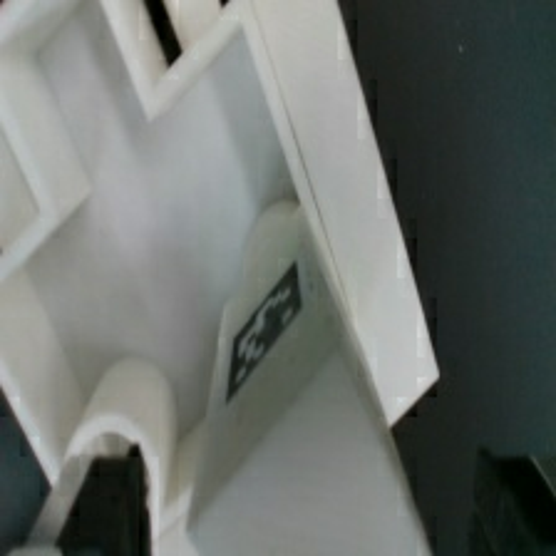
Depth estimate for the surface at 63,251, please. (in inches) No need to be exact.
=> 6 in
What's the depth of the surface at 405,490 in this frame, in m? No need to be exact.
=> 0.07 m
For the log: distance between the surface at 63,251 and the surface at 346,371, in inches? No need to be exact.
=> 5 in
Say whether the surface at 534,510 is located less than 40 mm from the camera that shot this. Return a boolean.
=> False
